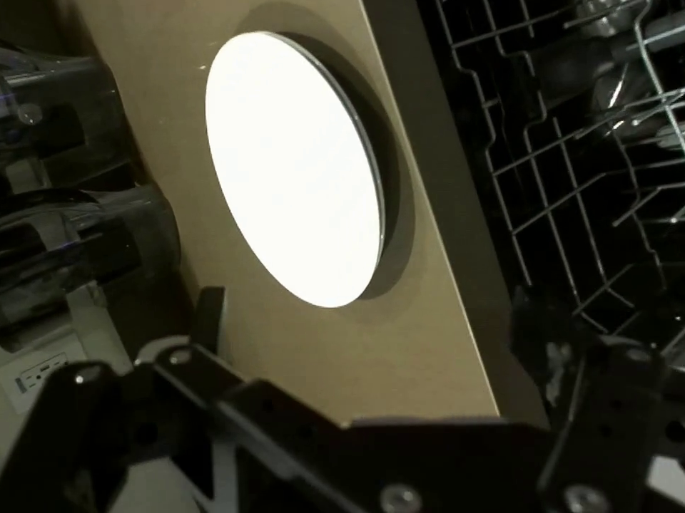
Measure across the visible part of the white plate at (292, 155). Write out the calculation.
Actual size ≈ 19.3 cm
Opposite edges: (244, 34), (348, 302)
Size in pixels = √((348 − 244)² + (302 − 34)²) = 287 px
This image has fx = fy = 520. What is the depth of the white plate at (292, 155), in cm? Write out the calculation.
Distance = focal length × actual size / size in pixels = 520 × 19.3 / 287 = 35.0 cm
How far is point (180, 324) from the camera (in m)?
0.873
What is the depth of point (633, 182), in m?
0.515
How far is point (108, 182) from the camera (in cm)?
75.9
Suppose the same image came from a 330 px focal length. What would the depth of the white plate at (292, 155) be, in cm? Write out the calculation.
Distance = focal length × actual size / size in pixels = 330 × 19.3 / 287 = 22.2 cm
